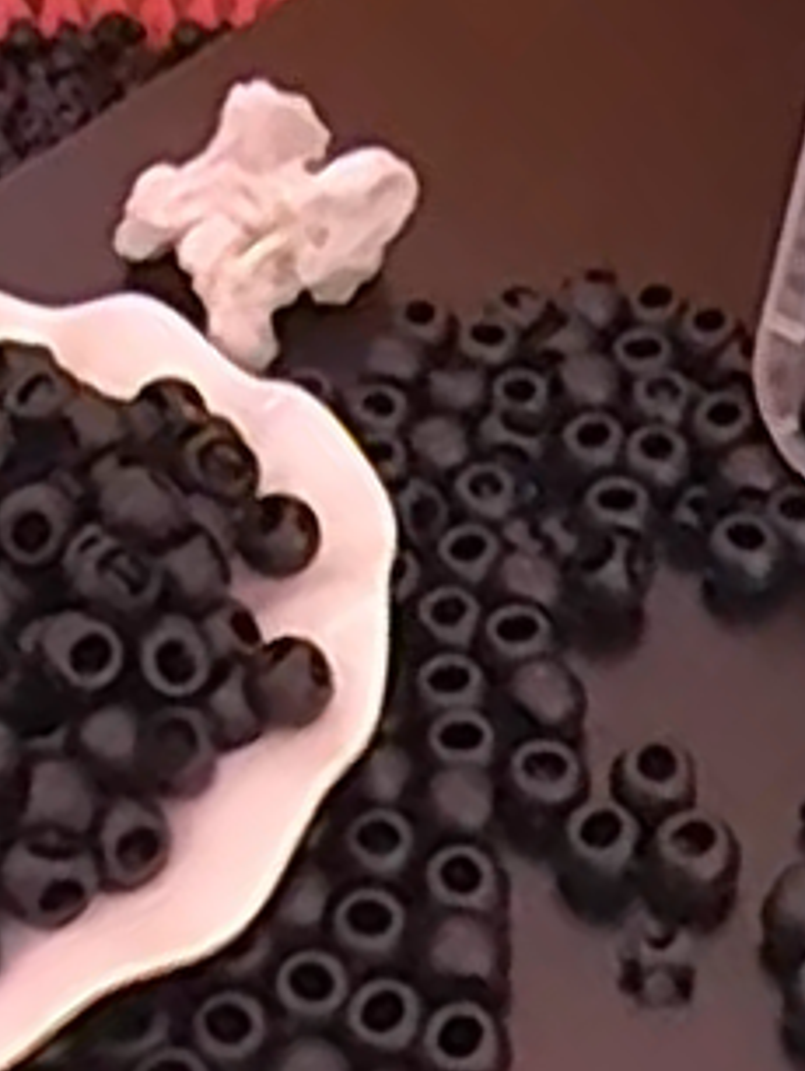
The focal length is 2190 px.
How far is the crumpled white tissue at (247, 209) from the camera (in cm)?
48.6
